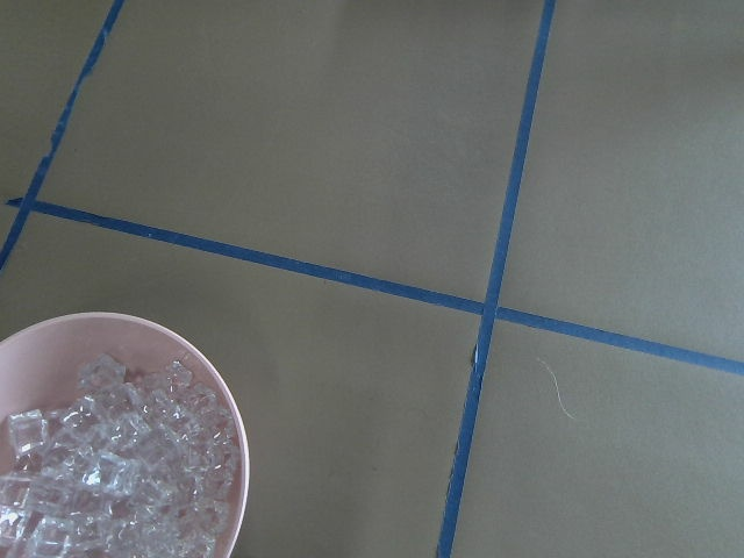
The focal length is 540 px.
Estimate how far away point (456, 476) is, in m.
0.400
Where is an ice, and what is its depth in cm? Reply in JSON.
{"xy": [27, 427], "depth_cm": 36.8}
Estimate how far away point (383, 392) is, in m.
0.416
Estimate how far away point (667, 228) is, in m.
0.450
